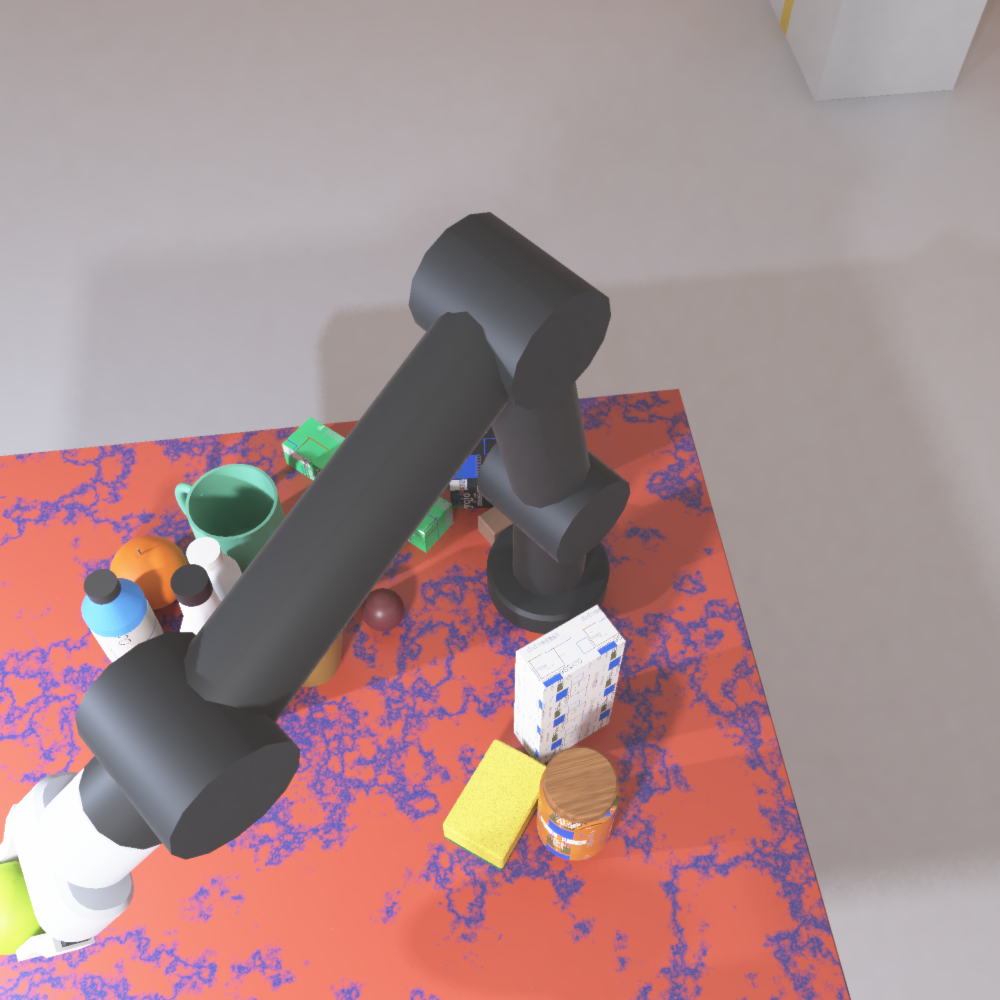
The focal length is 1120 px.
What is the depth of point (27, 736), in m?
1.06
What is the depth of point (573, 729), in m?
1.02
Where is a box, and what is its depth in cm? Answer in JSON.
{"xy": [566, 684], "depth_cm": 92.2}
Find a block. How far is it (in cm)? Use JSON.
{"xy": [492, 524], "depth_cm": 115.9}
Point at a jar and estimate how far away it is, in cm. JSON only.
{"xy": [577, 803], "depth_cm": 90.8}
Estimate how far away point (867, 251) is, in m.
2.41
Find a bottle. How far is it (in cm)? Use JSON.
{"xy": [117, 613], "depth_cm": 101.9}
